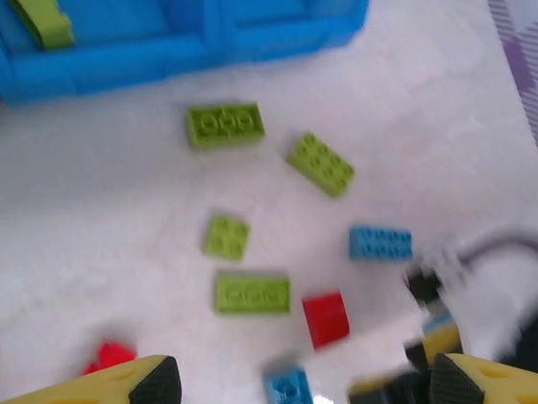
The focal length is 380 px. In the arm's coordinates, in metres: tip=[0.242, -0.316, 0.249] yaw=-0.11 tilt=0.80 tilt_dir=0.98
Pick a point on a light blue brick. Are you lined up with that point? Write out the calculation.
Light blue brick: pixel (372, 242)
Where the gripper would land, going straight down: (176, 340)
Gap right in the picture ≈ 0.174 m
Gap up in the picture ≈ 0.089 m
Picture right, in the arm's axes = (cos(yaw), sin(yaw)) = (cos(-0.11), sin(-0.11)) = (0.994, -0.110)
Picture up, in the arm's axes = (-sin(yaw), cos(yaw)) = (0.110, 0.994)
Move = gap right · picture right + gap up · picture up = 0.174 · (0.994, -0.110) + 0.089 · (0.110, 0.994) = (0.183, 0.069) m
Goal = tip + move = (0.242, -0.316) + (0.183, 0.069) = (0.425, -0.247) m
Length of the move = √(0.183² + 0.069²) = 0.196 m
Lined up (within 0.02 m)? 0.196 ≥ 0.02, so no
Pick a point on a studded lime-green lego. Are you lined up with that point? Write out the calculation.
Studded lime-green lego: pixel (242, 293)
Where the gripper would land, going straight down: (176, 340)
Gap right in the picture ≈ 0.049 m
Gap up in the picture ≈ 0.037 m
Picture right, in the arm's axes = (cos(yaw), sin(yaw)) = (cos(-0.11), sin(-0.11)) = (0.994, -0.110)
Picture up, in the arm's axes = (-sin(yaw), cos(yaw)) = (0.110, 0.994)
Move = gap right · picture right + gap up · picture up = 0.049 · (0.994, -0.110) + 0.037 · (0.110, 0.994) = (0.053, 0.031) m
Goal = tip + move = (0.242, -0.316) + (0.053, 0.031) = (0.295, -0.285) m
Length of the move = √(0.053² + 0.031²) = 0.061 m
Lined up (within 0.02 m)? 0.061 ≥ 0.02, so no
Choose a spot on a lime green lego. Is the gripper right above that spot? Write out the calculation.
Lime green lego: pixel (312, 158)
Where the gripper would land, going straight down: (176, 340)
Gap right in the picture ≈ 0.109 m
Gap up in the picture ≈ 0.163 m
Picture right, in the arm's axes = (cos(yaw), sin(yaw)) = (cos(-0.11), sin(-0.11)) = (0.994, -0.110)
Picture up, in the arm's axes = (-sin(yaw), cos(yaw)) = (0.110, 0.994)
Move = gap right · picture right + gap up · picture up = 0.109 · (0.994, -0.110) + 0.163 · (0.110, 0.994) = (0.126, 0.150) m
Goal = tip + move = (0.242, -0.316) + (0.126, 0.150) = (0.368, -0.166) m
Length of the move = √(0.126² + 0.150²) = 0.196 m
Lined up (within 0.02 m)? 0.196 ≥ 0.02, so no
